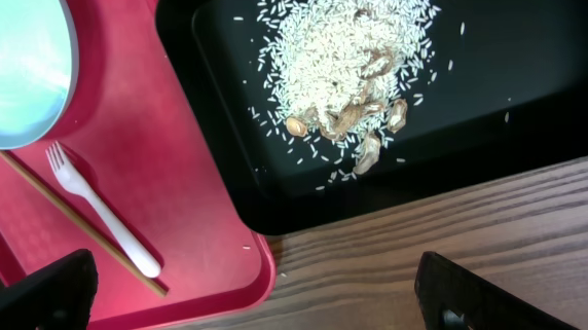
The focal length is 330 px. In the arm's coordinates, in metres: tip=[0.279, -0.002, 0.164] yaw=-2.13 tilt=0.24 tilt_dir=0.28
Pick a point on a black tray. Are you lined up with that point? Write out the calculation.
Black tray: at (518, 53)
Going straight down, the gripper lands at: (296, 131)
Gap right in the picture ~ 0.141 m
Gap up in the picture ~ 0.059 m
Picture right, in the arm's axes = (cos(yaw), sin(yaw)) = (cos(-2.13), sin(-2.13)) = (-0.531, -0.848)
Picture up, in the arm's axes = (-sin(yaw), cos(yaw)) = (0.848, -0.531)
Move = gap right * picture right + gap up * picture up = 0.141 * (-0.531, -0.848) + 0.059 * (0.848, -0.531) = (-0.025, -0.151) m
Target = tip + move = (0.279, -0.002) + (-0.025, -0.151) = (0.254, -0.153) m
Distance to move = sqrt((-0.025)**2 + (-0.151)**2) = 0.153 m
Lined up (within 0.02 m)? 0.153 >= 0.02, so no
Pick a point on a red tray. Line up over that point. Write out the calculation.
Red tray: at (127, 129)
Going straight down, the gripper lands at: (296, 131)
Gap right in the picture ~ -0.145 m
Gap up in the picture ~ -0.006 m
Picture right, in the arm's axes = (cos(yaw), sin(yaw)) = (cos(-2.13), sin(-2.13)) = (-0.531, -0.848)
Picture up, in the arm's axes = (-sin(yaw), cos(yaw)) = (0.848, -0.531)
Move = gap right * picture right + gap up * picture up = -0.145 * (-0.531, -0.848) + (-0.006) * (0.848, -0.531) = (0.072, 0.126) m
Target = tip + move = (0.279, -0.002) + (0.072, 0.126) = (0.351, 0.124) m
Distance to move = sqrt(0.072**2 + 0.126**2) = 0.145 m
Lined up before the move (within 0.02 m)? 0.145 >= 0.02, so no
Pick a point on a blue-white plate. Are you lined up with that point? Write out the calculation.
Blue-white plate: at (4, 47)
Going straight down, the gripper lands at: (296, 131)
Gap right in the picture ~ -0.255 m
Gap up in the picture ~ 0.062 m
Picture right, in the arm's axes = (cos(yaw), sin(yaw)) = (cos(-2.13), sin(-2.13)) = (-0.531, -0.848)
Picture up, in the arm's axes = (-sin(yaw), cos(yaw)) = (0.848, -0.531)
Move = gap right * picture right + gap up * picture up = -0.255 * (-0.531, -0.848) + 0.062 * (0.848, -0.531) = (0.188, 0.183) m
Target = tip + move = (0.279, -0.002) + (0.188, 0.183) = (0.467, 0.181) m
Distance to move = sqrt(0.188**2 + 0.183**2) = 0.262 m
Lined up (within 0.02 m)? 0.262 >= 0.02, so no
